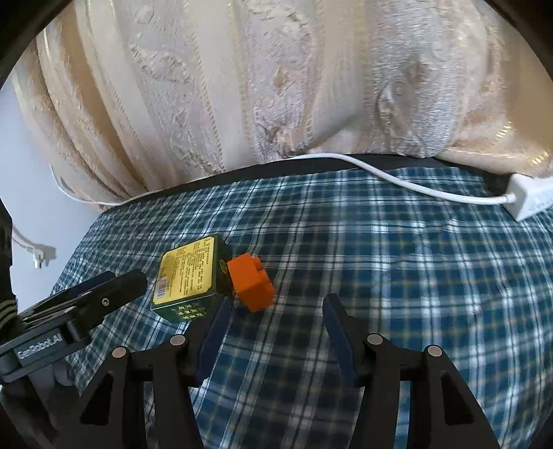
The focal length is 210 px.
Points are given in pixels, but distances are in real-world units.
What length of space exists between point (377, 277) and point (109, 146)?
0.512m

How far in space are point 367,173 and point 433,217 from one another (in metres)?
0.101

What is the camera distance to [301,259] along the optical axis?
17.9 cm

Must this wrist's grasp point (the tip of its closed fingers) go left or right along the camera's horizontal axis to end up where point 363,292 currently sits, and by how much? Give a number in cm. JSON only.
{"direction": "right", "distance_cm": 6.0}

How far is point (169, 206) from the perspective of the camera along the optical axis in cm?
34.1

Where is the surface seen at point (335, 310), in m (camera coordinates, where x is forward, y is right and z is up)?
(0.098, 0.028, -0.033)

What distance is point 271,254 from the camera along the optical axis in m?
0.193

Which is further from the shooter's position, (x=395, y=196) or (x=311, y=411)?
(x=395, y=196)

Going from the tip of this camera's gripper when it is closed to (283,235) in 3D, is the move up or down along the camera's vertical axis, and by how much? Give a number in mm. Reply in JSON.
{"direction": "up", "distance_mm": 44}

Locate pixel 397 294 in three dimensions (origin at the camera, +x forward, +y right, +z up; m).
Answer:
(0.132, 0.085, -0.036)

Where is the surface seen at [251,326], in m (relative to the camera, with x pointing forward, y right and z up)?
(0.151, -0.020, -0.063)

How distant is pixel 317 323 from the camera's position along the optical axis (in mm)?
138

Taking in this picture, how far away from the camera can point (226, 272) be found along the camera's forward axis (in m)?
0.172

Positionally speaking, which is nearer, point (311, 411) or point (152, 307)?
point (311, 411)

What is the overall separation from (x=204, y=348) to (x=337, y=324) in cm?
5.8

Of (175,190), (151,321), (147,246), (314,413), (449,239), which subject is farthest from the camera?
(175,190)

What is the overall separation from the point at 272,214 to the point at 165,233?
16.6 centimetres

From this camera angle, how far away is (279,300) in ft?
0.523

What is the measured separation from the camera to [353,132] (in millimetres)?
232

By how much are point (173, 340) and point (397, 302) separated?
0.138 m

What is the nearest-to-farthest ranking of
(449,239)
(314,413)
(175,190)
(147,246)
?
(314,413), (449,239), (147,246), (175,190)

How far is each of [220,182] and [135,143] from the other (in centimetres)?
20.2

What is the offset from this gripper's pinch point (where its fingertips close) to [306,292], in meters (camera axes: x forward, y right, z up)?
(0.028, 0.020, -0.001)

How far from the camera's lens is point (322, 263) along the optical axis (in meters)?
0.170

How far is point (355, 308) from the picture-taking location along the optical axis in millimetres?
137

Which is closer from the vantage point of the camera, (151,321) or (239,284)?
(239,284)

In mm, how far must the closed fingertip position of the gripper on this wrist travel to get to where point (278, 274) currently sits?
49
